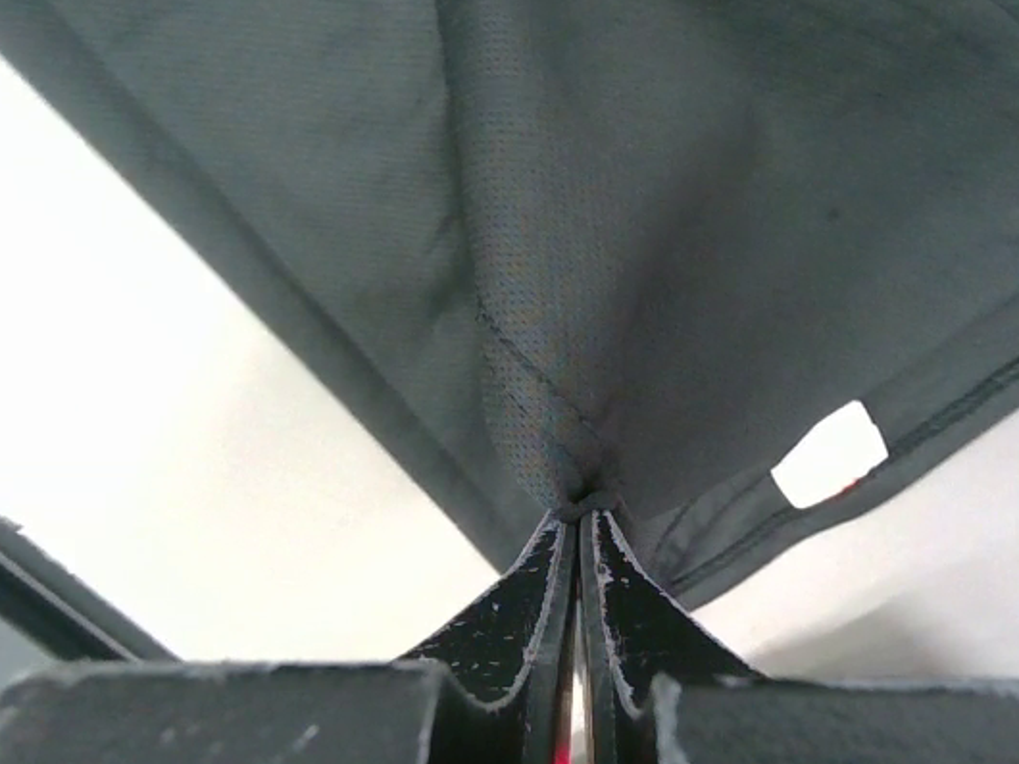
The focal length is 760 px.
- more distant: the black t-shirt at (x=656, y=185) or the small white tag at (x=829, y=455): The small white tag.
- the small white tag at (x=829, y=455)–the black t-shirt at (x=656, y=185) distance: 0.09 metres.
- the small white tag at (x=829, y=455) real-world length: 0.03 metres.
